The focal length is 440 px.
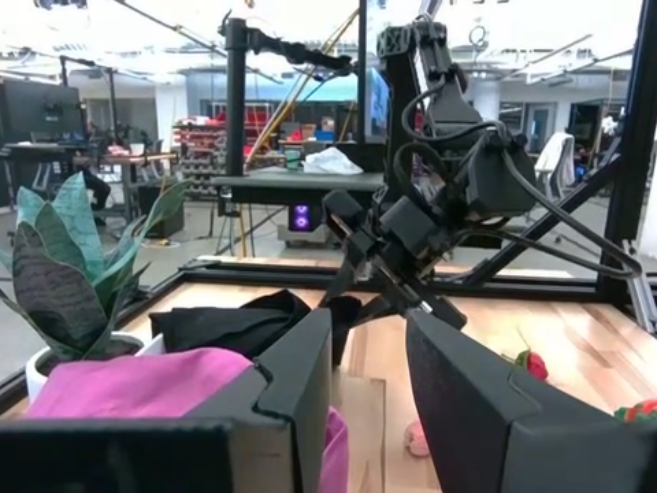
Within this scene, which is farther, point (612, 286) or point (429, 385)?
point (612, 286)

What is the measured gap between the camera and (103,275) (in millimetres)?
411

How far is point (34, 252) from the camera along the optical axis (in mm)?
324

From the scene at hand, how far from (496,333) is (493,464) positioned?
0.882m

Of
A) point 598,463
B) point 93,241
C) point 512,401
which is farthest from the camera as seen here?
point 93,241

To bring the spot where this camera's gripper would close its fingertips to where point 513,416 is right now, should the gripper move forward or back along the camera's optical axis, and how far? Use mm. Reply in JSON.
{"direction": "back", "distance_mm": 51}

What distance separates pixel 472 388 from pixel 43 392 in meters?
0.384

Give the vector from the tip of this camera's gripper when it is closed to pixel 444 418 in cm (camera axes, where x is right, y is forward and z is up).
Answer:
(1.1, -2.9, -1.1)

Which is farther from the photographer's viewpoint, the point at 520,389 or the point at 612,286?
the point at 612,286

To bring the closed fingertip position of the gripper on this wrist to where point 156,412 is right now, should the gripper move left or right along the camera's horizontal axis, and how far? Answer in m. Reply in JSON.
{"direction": "left", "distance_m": 0.131}

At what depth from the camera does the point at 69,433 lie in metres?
0.035

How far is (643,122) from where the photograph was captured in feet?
3.228

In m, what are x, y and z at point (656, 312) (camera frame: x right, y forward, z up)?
(0.729, 0.973, -0.148)

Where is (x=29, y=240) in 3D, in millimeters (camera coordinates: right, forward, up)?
(-216, 318, 4)

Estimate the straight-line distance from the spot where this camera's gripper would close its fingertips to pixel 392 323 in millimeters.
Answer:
779

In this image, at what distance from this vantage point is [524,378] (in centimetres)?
6.9

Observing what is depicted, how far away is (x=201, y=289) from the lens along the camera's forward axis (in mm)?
1089

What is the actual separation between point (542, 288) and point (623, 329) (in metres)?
0.236

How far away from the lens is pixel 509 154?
0.388 m

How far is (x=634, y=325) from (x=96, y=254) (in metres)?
1.067

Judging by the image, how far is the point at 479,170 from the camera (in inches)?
14.92

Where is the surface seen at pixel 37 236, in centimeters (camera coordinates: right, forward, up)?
(-21.4, 32.3, 0.8)

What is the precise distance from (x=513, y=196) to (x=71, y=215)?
42.2cm

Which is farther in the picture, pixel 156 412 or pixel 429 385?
pixel 156 412

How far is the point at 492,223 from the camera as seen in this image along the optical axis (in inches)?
16.08

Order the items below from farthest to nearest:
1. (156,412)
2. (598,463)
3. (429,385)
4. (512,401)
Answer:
1. (156,412)
2. (429,385)
3. (512,401)
4. (598,463)

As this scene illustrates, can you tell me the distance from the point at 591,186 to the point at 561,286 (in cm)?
27.1
